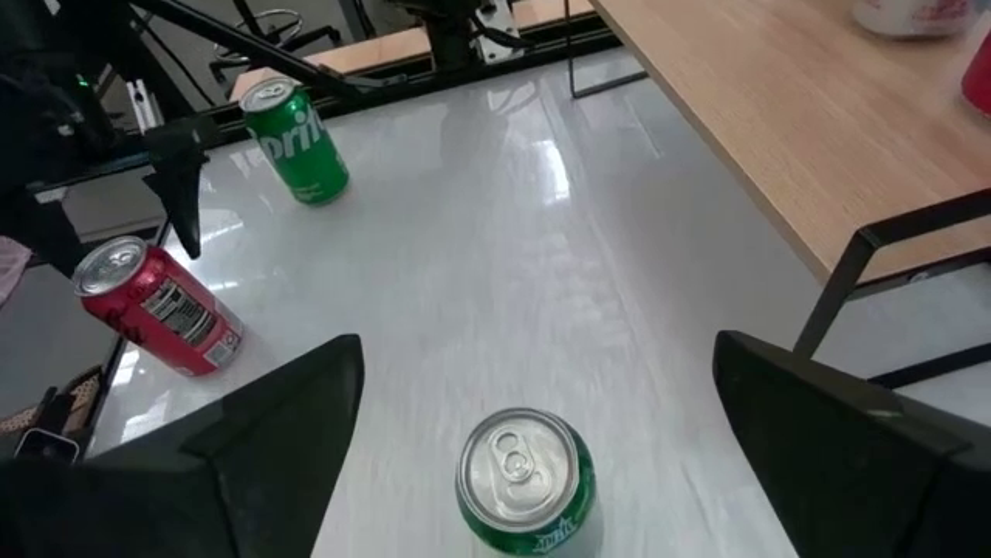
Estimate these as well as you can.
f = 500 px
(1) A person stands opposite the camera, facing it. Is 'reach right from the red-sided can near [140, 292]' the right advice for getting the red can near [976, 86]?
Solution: no
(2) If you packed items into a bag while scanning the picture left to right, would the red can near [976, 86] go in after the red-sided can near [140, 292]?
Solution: yes
